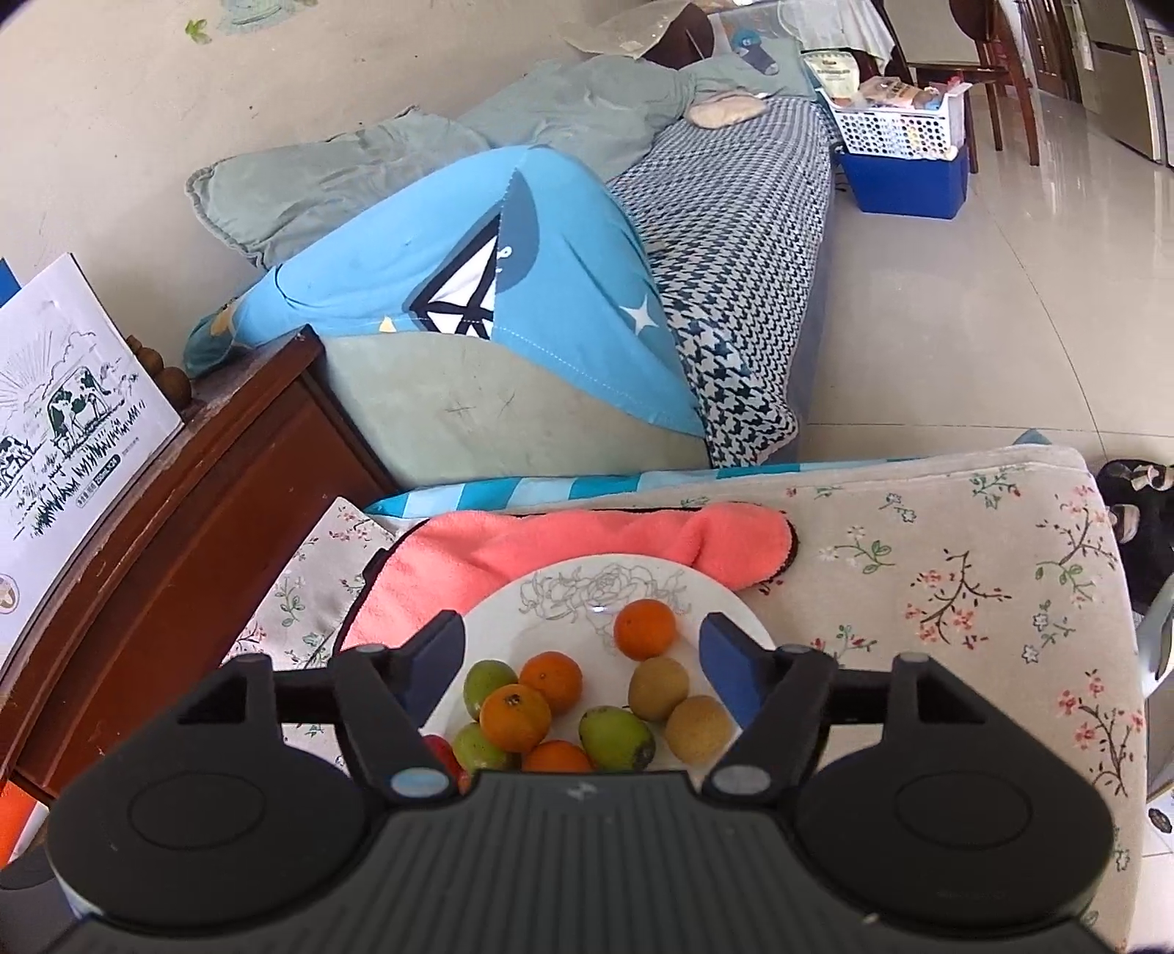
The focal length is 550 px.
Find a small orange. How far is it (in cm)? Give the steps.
Location: (646, 624)
Opposite edges: (614, 639), (674, 618)
Apparent span = sqrt((674 - 614)**2 + (639 - 618)**2) = 64 px
Actual span ~ 3.0 cm
Depth = focal length * actual span / apparent span = 550 * 3.0 / 64 = 25.8 cm
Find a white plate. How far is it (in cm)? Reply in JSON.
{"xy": [564, 607], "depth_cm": 29.6}
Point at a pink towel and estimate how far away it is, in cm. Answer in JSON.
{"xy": [454, 561], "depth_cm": 34.4}
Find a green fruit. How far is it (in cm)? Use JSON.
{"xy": [613, 737], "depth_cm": 21.2}
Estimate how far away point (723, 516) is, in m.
0.282
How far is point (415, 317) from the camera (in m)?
0.365
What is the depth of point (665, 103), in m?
1.273
